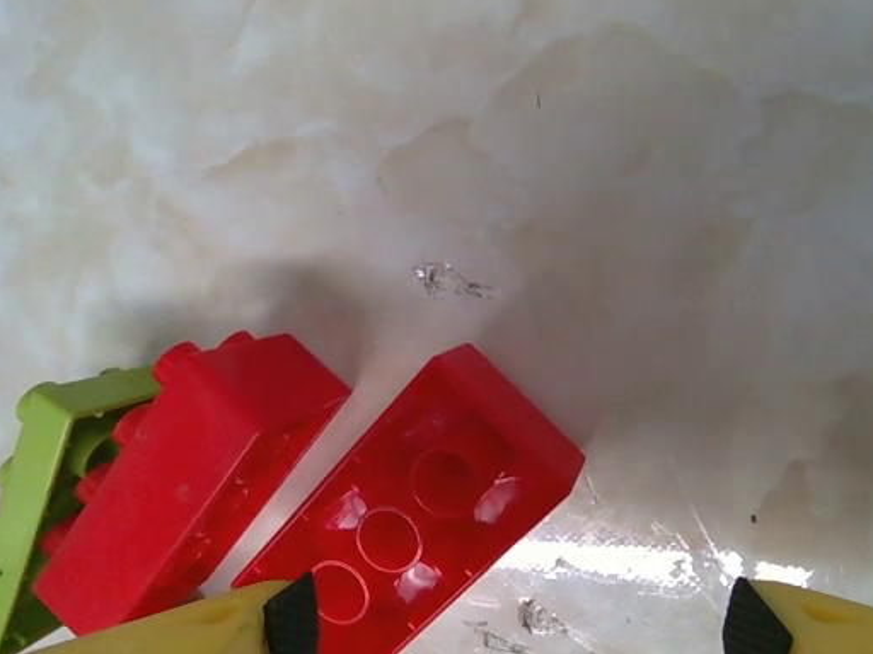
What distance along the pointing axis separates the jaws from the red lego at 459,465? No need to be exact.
3cm
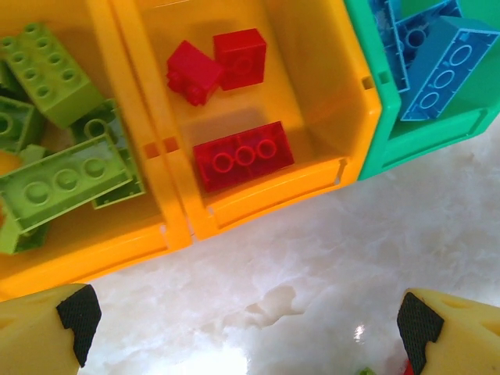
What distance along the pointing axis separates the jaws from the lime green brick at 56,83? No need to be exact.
11cm
